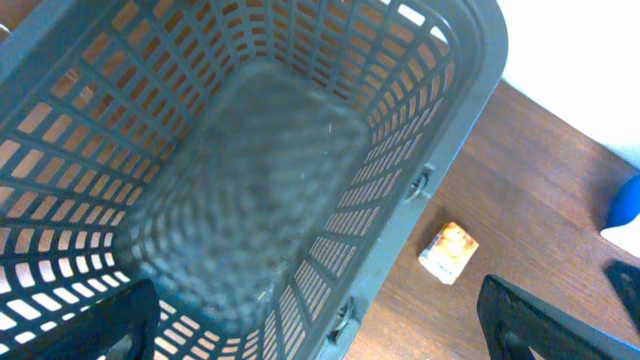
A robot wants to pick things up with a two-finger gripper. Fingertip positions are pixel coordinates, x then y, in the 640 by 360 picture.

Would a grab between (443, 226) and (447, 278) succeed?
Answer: No

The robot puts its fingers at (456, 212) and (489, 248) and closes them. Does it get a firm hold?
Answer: No

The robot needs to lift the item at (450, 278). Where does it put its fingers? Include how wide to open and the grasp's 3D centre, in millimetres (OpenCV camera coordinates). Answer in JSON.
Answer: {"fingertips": [[425, 229], [464, 276]], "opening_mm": 90, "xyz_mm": [186, 108, 489]}

